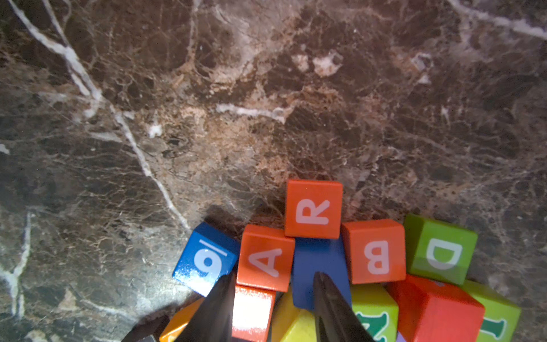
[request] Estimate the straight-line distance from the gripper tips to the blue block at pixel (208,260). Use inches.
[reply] Around 1.5 in.
